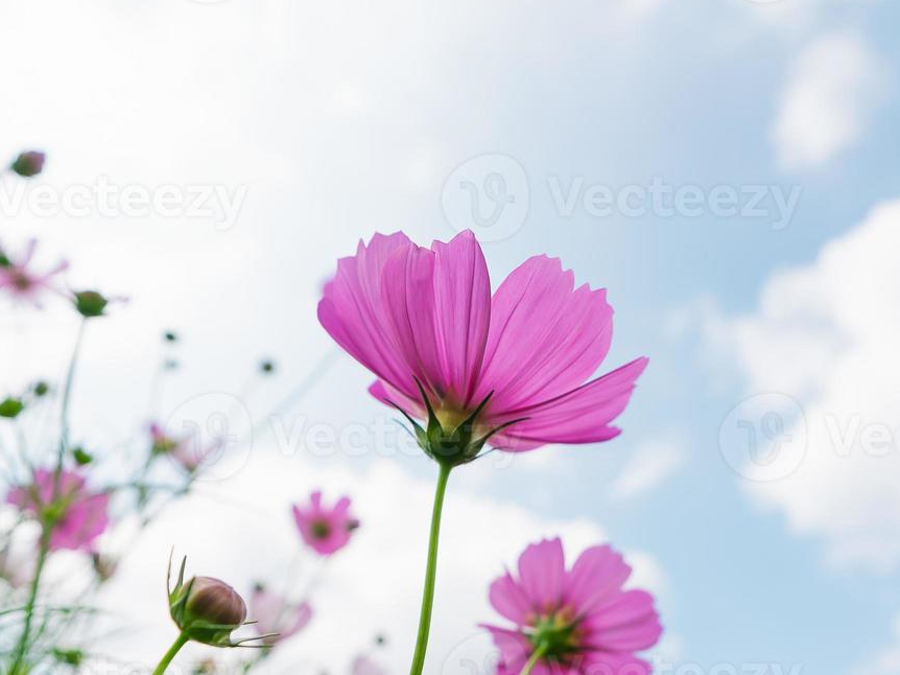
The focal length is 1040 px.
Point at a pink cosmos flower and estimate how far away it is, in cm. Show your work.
Location: (478, 345)
Endpoints: (325, 287), (625, 403)
Size in the image = √((625 − 325)² + (403 − 287)²) = 322 px
Physical size ≈ 6.8 cm
Depth = focal length × physical size ÷ size in the image = 1040 × 6.8 ÷ 322 = 22.0 cm
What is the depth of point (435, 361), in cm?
21.8
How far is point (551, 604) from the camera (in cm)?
29.9
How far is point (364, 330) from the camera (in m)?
0.210
